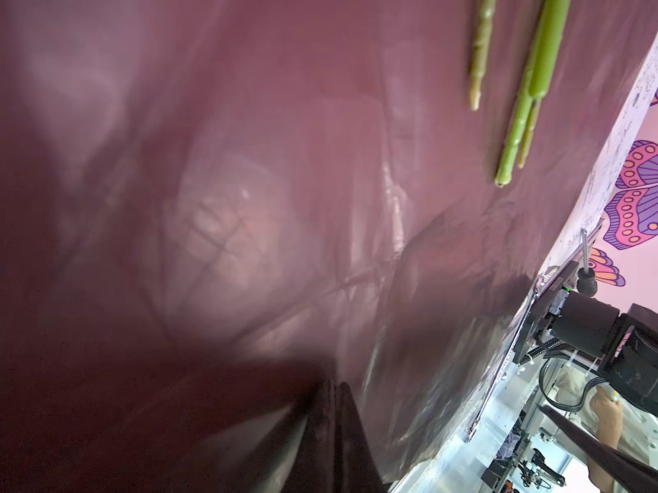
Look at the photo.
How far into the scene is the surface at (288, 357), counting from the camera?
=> About 7.7 cm.
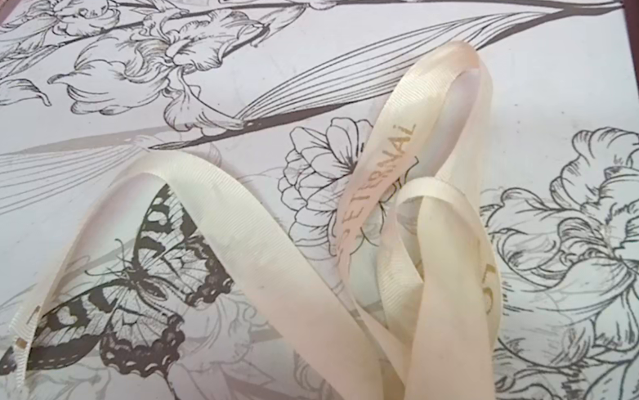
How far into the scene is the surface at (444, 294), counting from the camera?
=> About 17.2 cm.
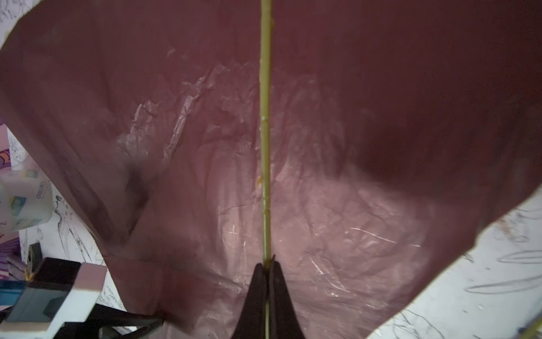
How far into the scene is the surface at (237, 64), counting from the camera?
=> About 18.7 cm.
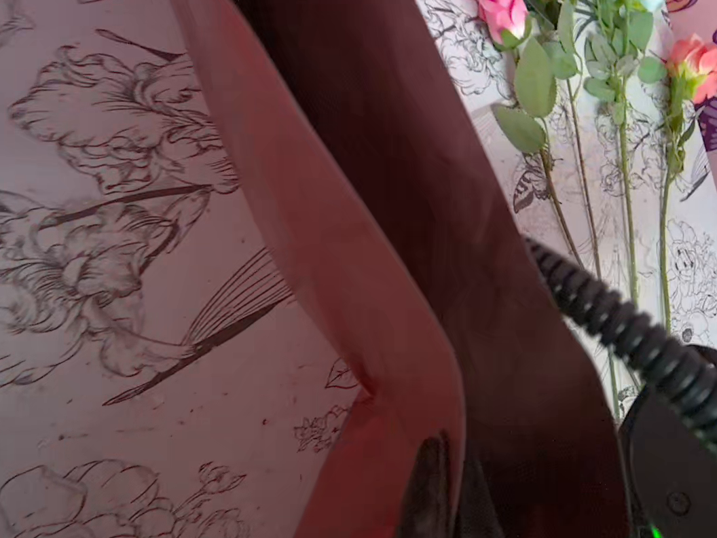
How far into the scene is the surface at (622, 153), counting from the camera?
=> About 47.4 cm.
